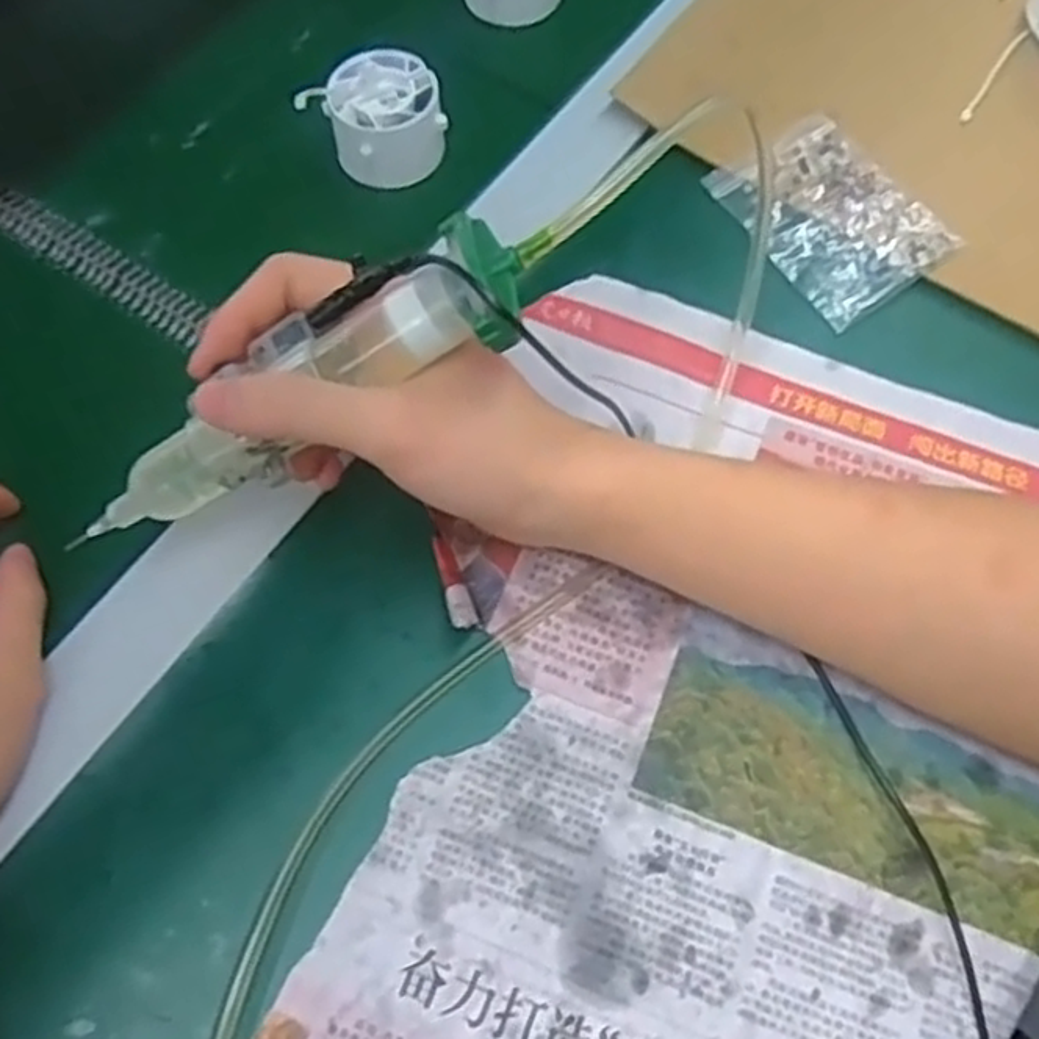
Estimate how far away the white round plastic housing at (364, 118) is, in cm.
47.8
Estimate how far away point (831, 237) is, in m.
0.46
